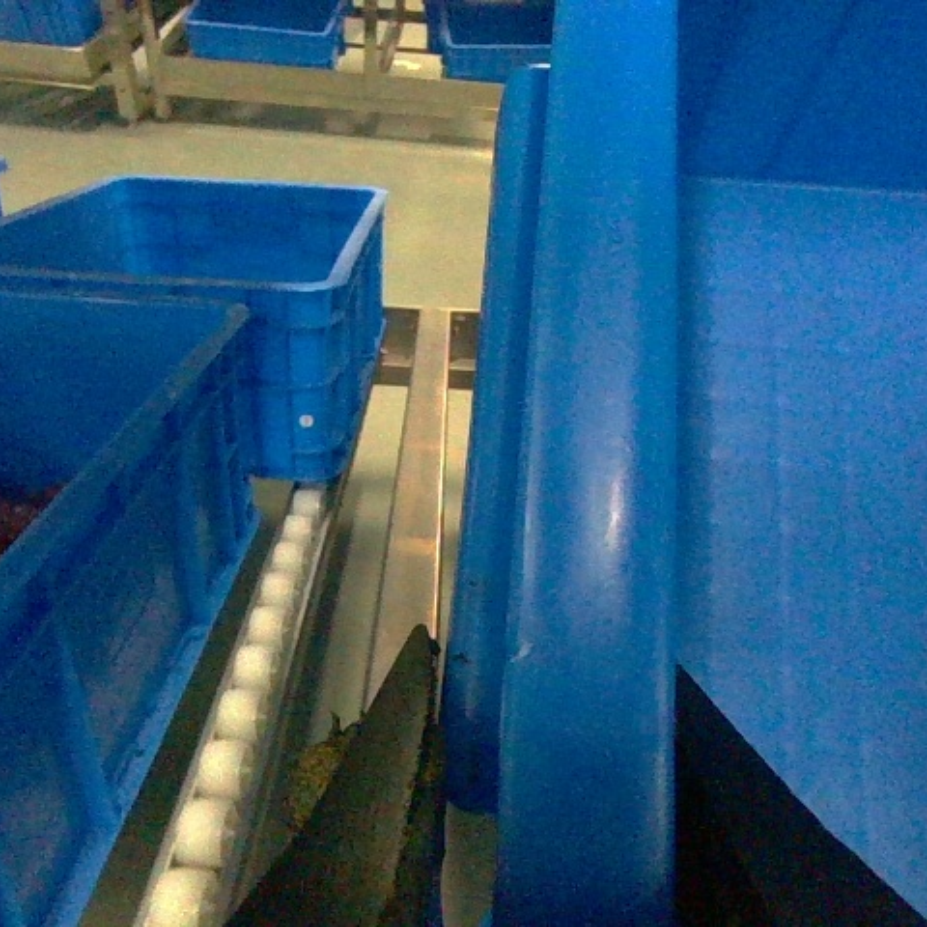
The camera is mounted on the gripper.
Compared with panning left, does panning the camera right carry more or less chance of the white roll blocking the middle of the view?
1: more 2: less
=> 2
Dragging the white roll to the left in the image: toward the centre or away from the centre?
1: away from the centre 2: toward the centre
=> 1
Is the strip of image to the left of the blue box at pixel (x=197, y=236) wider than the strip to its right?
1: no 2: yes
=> 1
